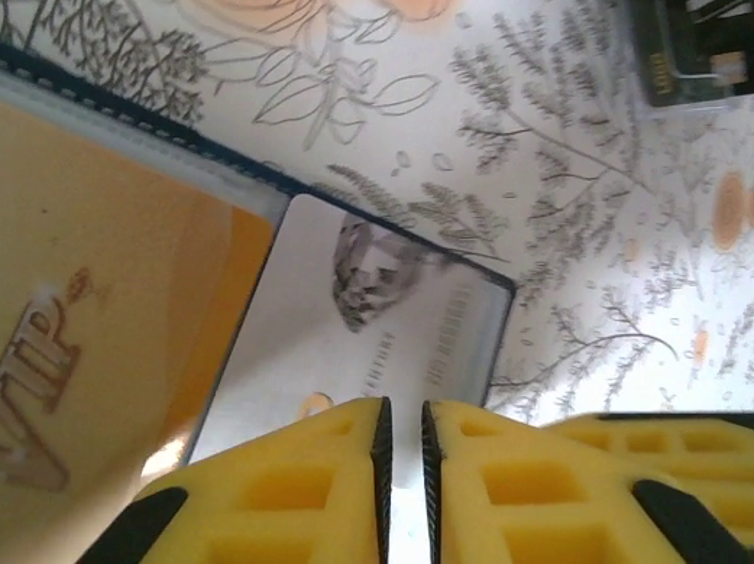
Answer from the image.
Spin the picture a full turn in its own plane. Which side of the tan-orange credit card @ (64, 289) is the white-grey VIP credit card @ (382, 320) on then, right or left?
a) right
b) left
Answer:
a) right
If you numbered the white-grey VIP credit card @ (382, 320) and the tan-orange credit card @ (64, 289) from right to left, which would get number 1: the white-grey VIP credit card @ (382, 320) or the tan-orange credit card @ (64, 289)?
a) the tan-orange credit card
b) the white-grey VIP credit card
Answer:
b) the white-grey VIP credit card
